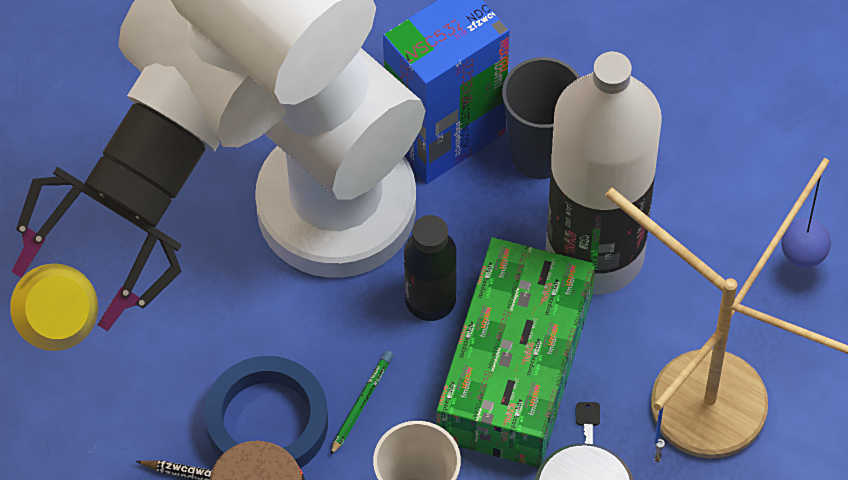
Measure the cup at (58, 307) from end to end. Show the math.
True span ≈ 7.3 cm
Endpoints: (10, 307), (97, 307)
Span in the image = 97 - 10 = 87 px
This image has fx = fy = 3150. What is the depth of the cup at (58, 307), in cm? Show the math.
Depth = focal length · true span / span in the image = 3150 · 7.3 / 87 = 264.3 cm
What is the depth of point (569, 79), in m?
2.76
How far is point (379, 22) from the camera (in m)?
2.90
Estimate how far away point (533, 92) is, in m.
2.79
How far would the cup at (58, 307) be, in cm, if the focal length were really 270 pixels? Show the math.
Depth = focal length · true span / span in the image = 270 · 7.3 / 87 = 22.7 cm
